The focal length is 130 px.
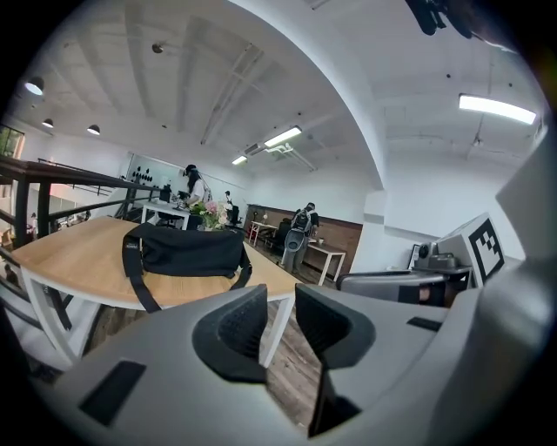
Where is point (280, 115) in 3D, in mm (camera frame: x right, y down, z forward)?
(51, -2473, 2588)

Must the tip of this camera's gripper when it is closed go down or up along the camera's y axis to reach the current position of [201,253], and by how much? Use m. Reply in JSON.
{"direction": "down", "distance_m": 0.071}

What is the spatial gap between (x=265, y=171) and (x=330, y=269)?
4603mm

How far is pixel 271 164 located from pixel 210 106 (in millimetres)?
2930

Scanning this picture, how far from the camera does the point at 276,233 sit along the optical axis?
4.120 meters

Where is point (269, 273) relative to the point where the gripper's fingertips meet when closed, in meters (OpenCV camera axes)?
(-0.055, 0.223, 0.540)

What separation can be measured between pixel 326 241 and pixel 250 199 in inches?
167.32

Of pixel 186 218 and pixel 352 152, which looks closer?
pixel 186 218

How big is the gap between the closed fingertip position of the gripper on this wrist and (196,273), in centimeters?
44.8

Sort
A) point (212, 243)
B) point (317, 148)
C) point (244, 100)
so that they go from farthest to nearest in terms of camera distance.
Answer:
1. point (317, 148)
2. point (244, 100)
3. point (212, 243)

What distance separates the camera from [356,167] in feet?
9.026

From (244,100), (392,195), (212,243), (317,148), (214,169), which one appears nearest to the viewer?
(212,243)

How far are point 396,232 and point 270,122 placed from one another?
3.802 m

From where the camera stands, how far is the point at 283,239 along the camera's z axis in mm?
3871

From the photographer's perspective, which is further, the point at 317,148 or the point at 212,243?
the point at 317,148

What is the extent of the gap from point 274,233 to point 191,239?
3864mm

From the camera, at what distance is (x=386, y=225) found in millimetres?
2071

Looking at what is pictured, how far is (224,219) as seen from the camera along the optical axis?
2.220ft

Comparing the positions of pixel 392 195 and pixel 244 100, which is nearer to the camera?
pixel 392 195

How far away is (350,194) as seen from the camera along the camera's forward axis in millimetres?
2803

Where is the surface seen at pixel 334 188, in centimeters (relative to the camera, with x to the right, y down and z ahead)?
(142.5, -81.8, 312.8)

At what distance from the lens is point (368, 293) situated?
0.096 metres

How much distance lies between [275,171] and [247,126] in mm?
2008

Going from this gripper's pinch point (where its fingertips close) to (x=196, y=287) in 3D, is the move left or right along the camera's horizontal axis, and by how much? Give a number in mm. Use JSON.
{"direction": "left", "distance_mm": 279}

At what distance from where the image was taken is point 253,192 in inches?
238.35

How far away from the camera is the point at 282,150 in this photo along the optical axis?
3.058 meters

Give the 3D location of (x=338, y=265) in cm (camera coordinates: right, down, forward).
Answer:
(136.0, 100.4, 271.1)
